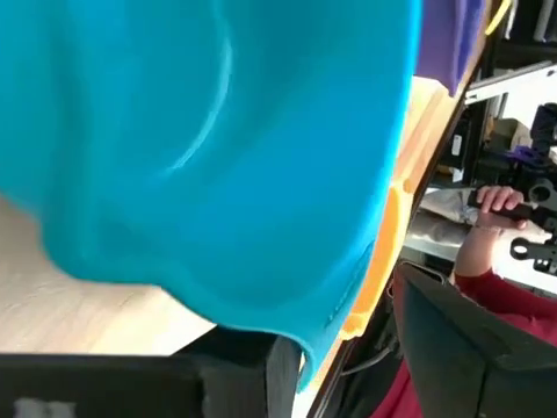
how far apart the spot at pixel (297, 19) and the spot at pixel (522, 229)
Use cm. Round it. Roughly 69 centimetres.
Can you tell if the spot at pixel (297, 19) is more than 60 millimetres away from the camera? Yes.
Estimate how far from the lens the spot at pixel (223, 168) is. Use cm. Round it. Roughly 10 centimetres.
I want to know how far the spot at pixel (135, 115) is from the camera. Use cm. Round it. Roughly 9 centimetres.
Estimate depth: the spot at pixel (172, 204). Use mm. Roughly 97 millimetres.
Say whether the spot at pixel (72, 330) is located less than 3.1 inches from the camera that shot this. No.
